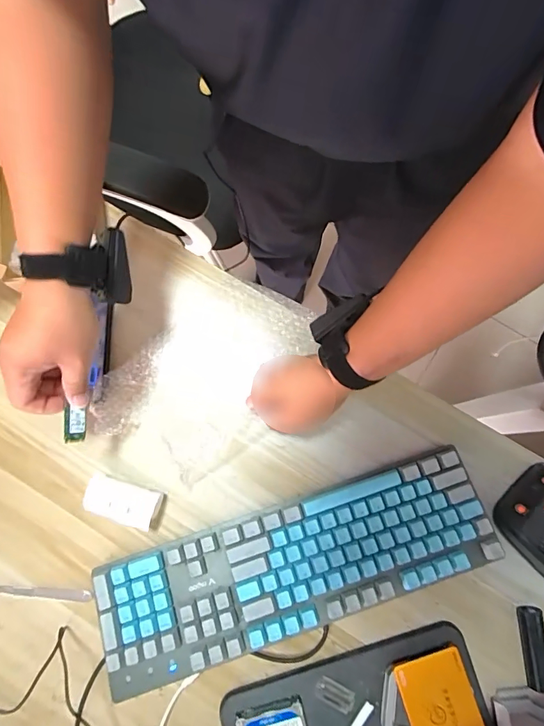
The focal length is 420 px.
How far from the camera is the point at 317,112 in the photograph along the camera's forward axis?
1.144 feet

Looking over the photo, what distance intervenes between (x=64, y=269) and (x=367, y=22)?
28.5 cm

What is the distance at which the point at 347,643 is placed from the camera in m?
0.466

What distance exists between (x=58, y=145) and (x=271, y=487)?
0.396 metres

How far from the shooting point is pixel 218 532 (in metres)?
0.474

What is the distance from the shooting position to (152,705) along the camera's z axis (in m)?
0.452

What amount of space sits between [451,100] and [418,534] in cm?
40.2

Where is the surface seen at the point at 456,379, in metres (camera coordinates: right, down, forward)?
(0.553, 0.049, 1.278)

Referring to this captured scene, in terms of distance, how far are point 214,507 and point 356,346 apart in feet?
0.845

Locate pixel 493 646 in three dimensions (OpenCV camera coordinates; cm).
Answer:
(24.1, 30.8, 46.3)

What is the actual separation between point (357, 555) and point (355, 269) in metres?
0.633

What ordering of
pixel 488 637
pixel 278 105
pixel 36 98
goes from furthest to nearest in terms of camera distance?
pixel 488 637, pixel 278 105, pixel 36 98

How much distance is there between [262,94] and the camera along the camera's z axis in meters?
0.350

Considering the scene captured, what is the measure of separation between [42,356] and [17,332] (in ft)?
0.103

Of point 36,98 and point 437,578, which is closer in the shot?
point 36,98

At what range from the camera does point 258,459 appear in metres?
0.507

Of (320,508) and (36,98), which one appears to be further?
(320,508)

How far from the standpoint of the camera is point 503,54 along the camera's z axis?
0.231 m

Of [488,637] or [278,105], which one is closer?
[278,105]

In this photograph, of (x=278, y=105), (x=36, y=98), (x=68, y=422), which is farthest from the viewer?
(x=68, y=422)

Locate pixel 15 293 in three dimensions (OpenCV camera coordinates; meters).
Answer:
(-0.331, -0.090, 0.548)

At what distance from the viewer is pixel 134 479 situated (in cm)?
50.0

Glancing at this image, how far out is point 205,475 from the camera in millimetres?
502
